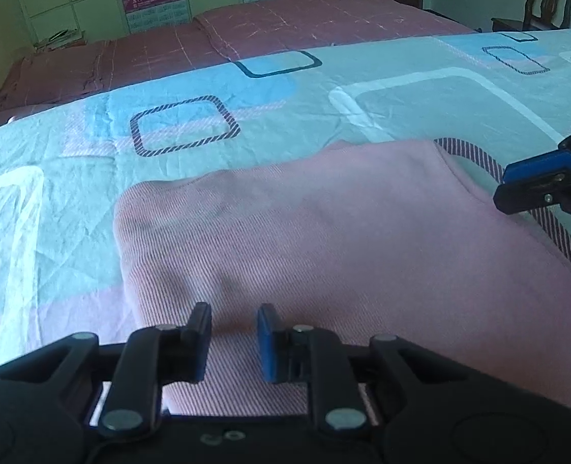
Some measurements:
Q1. Farther one, pixel (525, 195) or pixel (452, 122)?
A1. Pixel (452, 122)

Q2. Which is at less depth: pixel (397, 57) or pixel (125, 335)?
A2. Pixel (125, 335)

Q3. How far back from the lens is pixel (60, 256)?
A3. 24.7cm

Q4. Find which of pixel (124, 57) and pixel (205, 269) lies farther from the camera.
A4. Pixel (124, 57)

